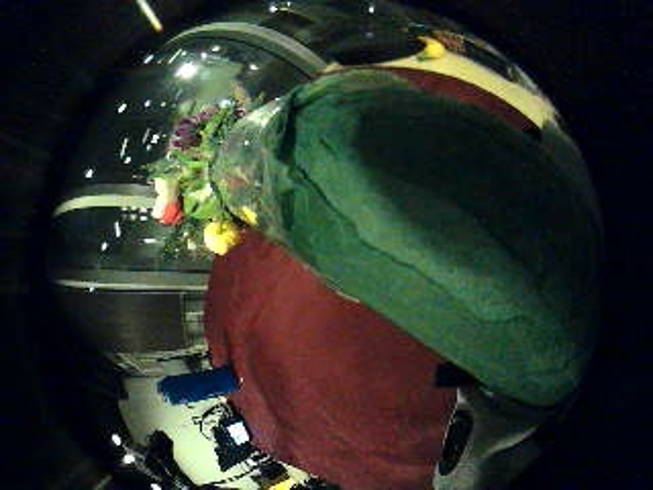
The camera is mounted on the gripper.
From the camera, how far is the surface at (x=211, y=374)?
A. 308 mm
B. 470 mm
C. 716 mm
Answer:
A
